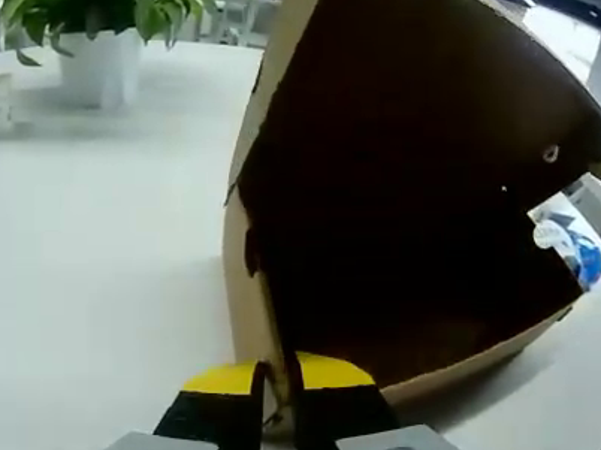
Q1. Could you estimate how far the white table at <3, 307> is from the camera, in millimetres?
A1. Approximately 151 millimetres.

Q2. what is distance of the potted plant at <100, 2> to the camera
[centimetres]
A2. Somewhere near 26.2 centimetres.

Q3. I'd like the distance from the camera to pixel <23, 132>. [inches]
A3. About 12.1 inches from the camera.

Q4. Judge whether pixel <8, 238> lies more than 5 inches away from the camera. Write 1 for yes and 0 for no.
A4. 1

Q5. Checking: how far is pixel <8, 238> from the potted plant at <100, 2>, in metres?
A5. Looks like 0.303 metres.

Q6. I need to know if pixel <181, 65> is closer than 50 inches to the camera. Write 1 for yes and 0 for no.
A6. 1

